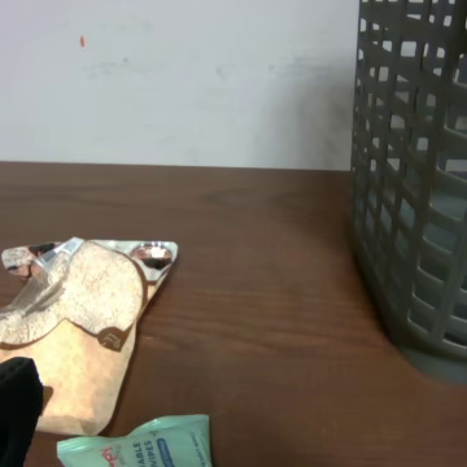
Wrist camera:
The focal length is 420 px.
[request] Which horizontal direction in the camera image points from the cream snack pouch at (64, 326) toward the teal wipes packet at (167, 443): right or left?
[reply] right
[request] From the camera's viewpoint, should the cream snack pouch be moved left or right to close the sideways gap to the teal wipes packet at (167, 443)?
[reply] right
